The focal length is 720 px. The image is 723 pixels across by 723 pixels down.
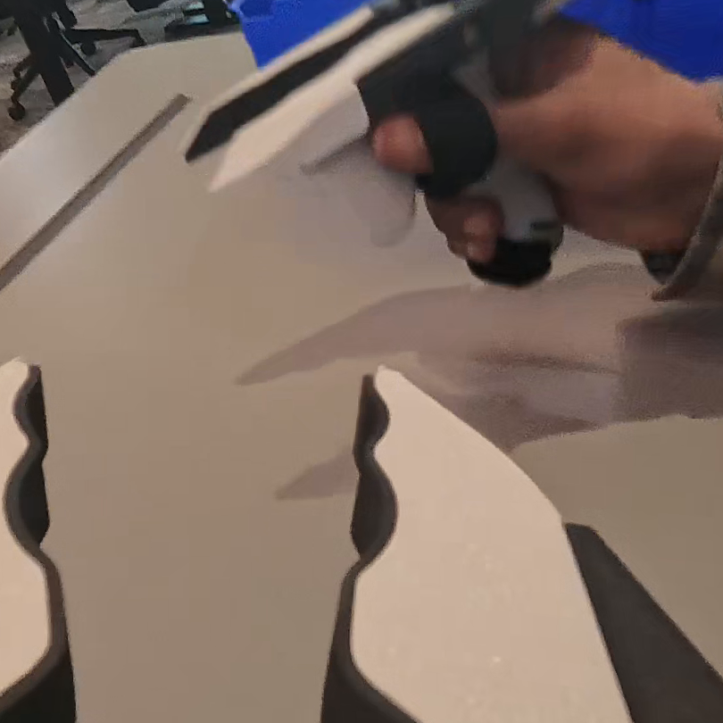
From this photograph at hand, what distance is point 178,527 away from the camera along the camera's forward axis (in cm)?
29.8

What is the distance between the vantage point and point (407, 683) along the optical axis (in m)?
0.070

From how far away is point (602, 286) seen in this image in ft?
1.213

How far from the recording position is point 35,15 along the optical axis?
2.287 m

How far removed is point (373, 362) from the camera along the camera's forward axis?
356 millimetres

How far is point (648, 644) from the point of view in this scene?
8.1 centimetres

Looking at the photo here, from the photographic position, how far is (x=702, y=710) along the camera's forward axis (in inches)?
2.95

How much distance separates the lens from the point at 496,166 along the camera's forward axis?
291mm
